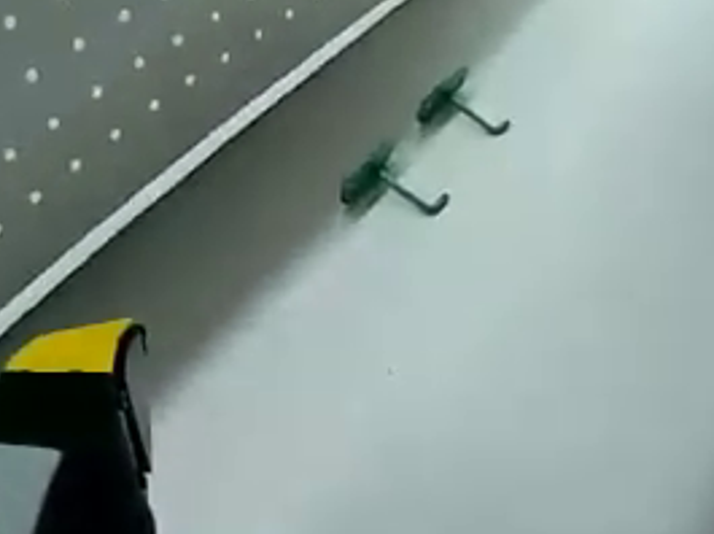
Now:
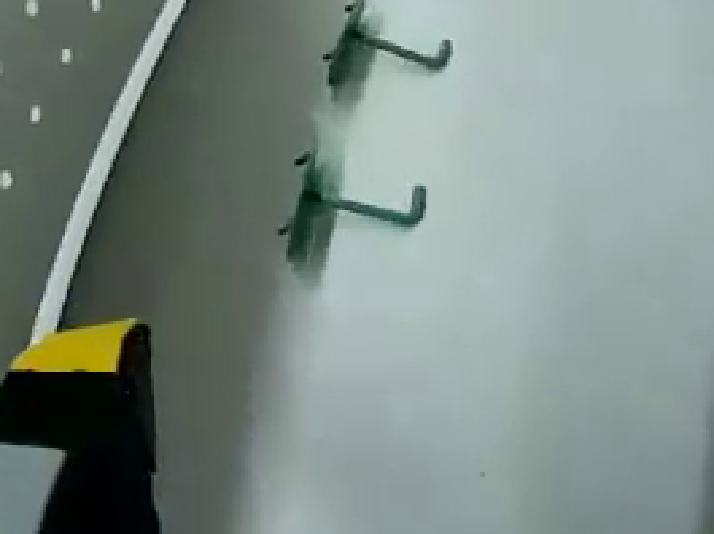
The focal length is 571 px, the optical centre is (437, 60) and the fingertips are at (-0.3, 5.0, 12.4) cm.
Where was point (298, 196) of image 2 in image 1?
[367, 165]
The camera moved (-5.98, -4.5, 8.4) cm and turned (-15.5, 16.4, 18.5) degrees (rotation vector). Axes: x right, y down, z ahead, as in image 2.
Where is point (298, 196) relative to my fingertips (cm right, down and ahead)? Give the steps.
Match in image 1: (367, 165)
Lens distortion: small
Without the rotation = (367, 165) rotated by (15.5, -16.4, -18.5) degrees = (210, 58)
Parallax in y = 58 - 196 = -138 px
Pixels from centre = 58 - 60 = -2 px
Depth = (focal length * move down - pixels from centre * move ahead) / parallax = (571 * (-4.5) - (-2) * 8.4) / (-138) = (-2569.5 - (-16.8)) / (-138) = -2552.7 / (-138) = 18.5 cm
Right of the camera ≈ -4.7 cm
Down from the camera ≈ 4.6 cm
Offset = (right, down, depth) - fingertips = (-4.7, 4.6, 18.5) - (-0.3, 5.0, 12.4) = (-4.4, -0.4, 6.1) cm
Would the fingertips close on that exact spot? no
